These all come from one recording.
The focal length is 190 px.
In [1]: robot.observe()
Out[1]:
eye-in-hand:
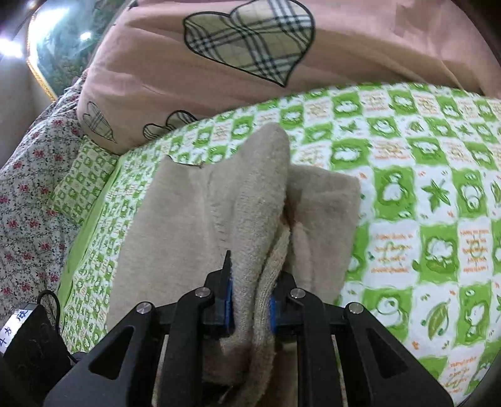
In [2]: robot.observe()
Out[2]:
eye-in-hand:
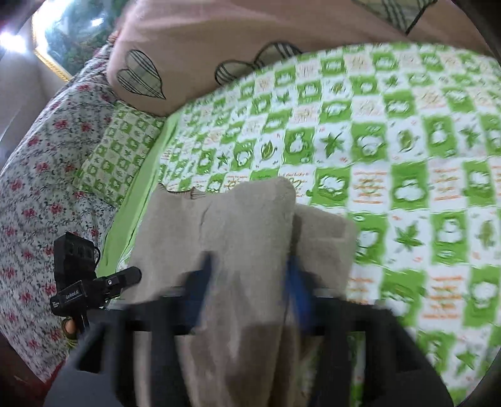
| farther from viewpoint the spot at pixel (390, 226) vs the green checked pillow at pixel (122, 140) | green checked pillow at pixel (122, 140) |
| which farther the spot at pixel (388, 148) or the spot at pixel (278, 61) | spot at pixel (278, 61) |
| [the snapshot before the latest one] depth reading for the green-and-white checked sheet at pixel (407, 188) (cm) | 11.3 |
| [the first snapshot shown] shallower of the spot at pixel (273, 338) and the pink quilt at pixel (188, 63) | spot at pixel (273, 338) |
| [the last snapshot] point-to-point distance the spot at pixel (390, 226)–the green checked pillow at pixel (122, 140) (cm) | 67.7 |
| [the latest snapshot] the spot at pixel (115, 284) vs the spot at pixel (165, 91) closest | spot at pixel (115, 284) |
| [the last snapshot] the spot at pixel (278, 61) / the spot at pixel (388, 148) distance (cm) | 25.2 |
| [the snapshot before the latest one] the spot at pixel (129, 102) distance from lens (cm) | 33.9 |
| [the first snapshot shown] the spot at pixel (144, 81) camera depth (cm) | 28.3 |
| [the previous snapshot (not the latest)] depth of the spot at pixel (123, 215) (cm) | 37.3 |
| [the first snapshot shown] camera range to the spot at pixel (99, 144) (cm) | 57.5 |
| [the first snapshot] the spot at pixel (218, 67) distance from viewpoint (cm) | 25.2 |
